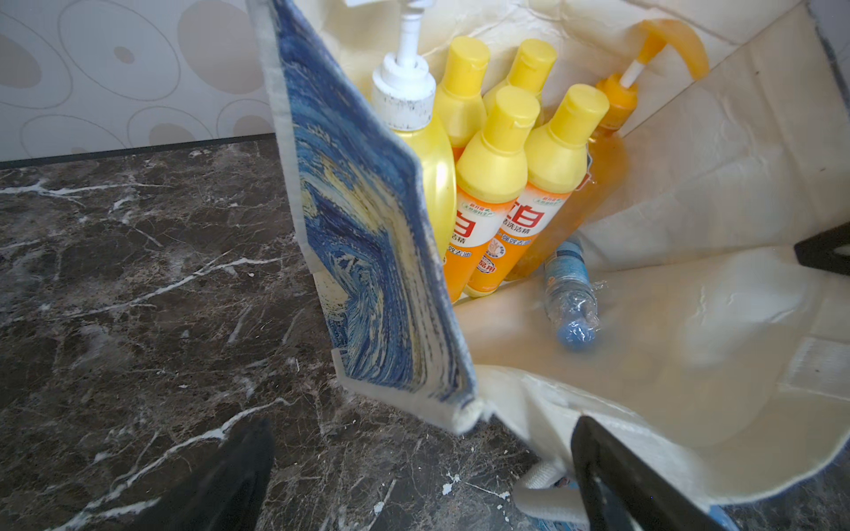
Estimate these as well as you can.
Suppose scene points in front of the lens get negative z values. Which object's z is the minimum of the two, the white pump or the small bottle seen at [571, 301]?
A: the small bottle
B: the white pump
A: the small bottle
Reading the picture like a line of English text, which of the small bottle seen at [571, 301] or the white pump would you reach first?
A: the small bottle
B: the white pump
B: the white pump
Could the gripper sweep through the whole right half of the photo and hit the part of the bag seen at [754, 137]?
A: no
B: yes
B: yes
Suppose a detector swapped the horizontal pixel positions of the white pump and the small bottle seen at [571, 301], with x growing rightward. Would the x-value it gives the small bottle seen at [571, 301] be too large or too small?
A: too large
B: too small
B: too small
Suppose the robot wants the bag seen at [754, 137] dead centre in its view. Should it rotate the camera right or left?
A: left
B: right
B: right
